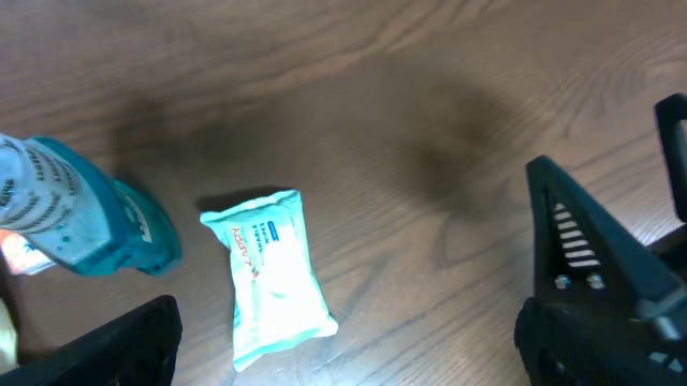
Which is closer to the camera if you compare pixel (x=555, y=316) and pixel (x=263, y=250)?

Pixel (x=555, y=316)

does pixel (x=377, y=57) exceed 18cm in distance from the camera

Yes

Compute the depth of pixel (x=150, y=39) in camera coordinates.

31cm

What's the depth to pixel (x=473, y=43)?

41cm

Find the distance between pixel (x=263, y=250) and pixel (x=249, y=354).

8cm

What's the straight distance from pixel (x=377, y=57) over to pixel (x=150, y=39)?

22cm

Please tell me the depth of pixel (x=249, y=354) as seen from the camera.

26cm

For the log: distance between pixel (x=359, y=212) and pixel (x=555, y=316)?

25cm

